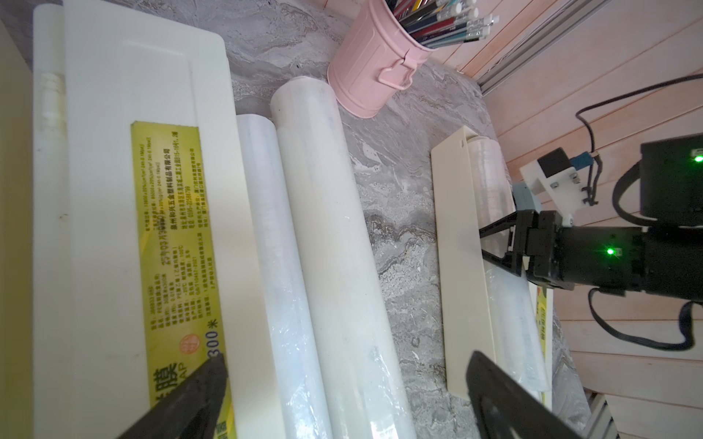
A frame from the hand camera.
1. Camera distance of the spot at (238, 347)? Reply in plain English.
Depth: 12.2 cm.
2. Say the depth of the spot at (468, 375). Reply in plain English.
Looks like 9.5 cm.
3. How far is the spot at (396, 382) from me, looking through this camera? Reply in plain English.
Somewhere near 19.3 cm.
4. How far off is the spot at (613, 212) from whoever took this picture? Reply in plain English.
The depth is 49.3 cm.
